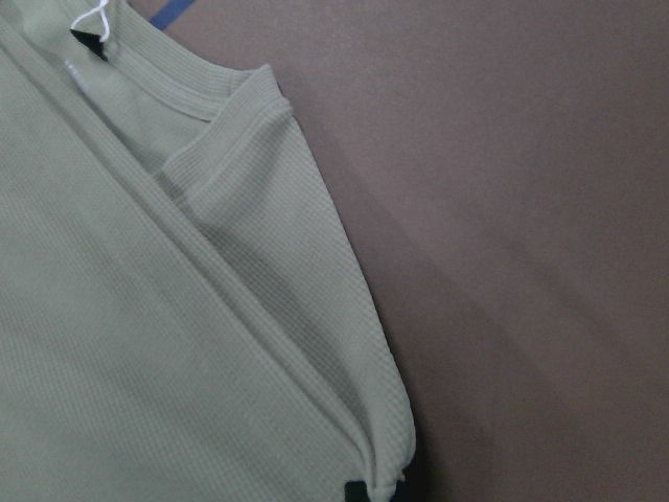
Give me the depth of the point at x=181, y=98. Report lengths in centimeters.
about 21.5 centimeters
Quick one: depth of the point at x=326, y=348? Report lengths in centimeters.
about 18.7 centimeters
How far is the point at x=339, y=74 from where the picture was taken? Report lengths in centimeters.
about 20.4 centimeters
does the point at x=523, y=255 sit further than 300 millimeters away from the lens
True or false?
false
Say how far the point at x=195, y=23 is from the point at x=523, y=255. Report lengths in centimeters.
about 17.7 centimeters
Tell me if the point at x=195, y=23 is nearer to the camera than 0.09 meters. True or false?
false
